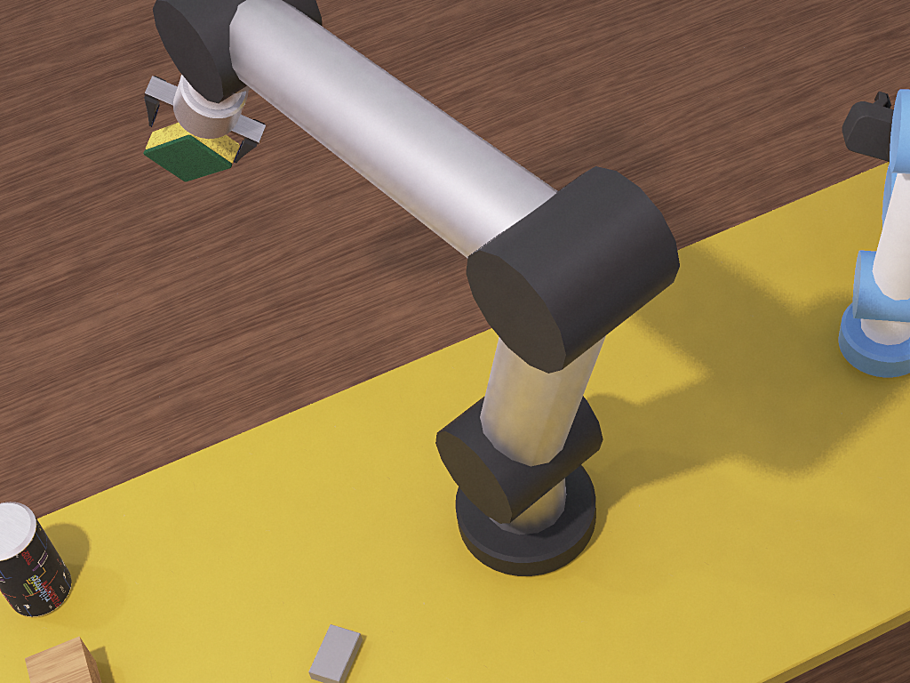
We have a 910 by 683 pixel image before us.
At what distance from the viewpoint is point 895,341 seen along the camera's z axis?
1.53m

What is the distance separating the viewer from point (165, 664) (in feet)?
4.67

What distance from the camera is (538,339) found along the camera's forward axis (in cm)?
105.7

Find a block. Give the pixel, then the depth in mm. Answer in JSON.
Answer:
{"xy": [335, 655], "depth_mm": 1392}

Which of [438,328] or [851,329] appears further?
[438,328]

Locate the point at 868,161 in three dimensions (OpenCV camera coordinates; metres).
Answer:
(0.777, -0.338, 2.712)

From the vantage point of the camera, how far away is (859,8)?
9.774 feet

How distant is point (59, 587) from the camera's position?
4.780 feet

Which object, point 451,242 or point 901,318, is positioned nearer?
point 451,242

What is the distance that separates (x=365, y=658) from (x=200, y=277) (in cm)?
140.9

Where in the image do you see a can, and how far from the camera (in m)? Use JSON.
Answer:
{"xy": [29, 564], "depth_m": 1.399}

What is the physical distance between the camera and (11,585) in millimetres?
1413

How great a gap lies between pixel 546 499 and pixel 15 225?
1.75 m

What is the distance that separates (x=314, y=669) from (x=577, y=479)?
32.3 centimetres

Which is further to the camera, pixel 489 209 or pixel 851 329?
pixel 851 329

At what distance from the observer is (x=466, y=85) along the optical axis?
2946mm

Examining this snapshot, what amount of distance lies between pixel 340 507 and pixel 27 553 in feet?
1.04

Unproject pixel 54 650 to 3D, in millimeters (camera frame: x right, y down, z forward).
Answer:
(-383, 296, 1382)

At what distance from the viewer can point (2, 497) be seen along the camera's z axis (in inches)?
95.44
